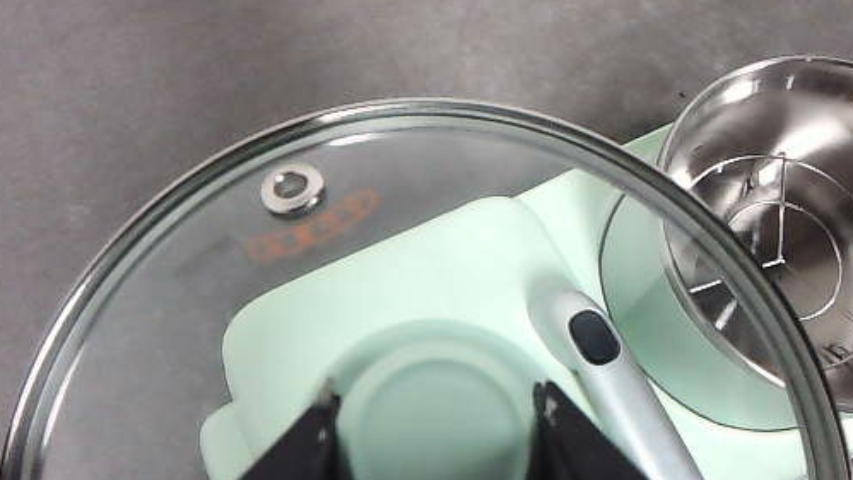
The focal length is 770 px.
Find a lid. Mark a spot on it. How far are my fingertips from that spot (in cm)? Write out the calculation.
Where the fingertips would meet: pixel (444, 414), depth ≈ 12.3 cm
Lid: pixel (400, 257), depth ≈ 36.2 cm
Ahead = object depth − fingertip depth = 36.2 − 12.3 = 23.9 cm
Right of the fingertips ≈ -1.9 cm
Down from the fingertips ≈ -1.6 cm
Distance = √(ahead² + right² + down²) = √(23.9² + (-1.9)² + (-1.6)²) = 24.0 cm
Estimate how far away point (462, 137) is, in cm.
17.3
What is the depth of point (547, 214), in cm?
40.4
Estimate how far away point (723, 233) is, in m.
0.161
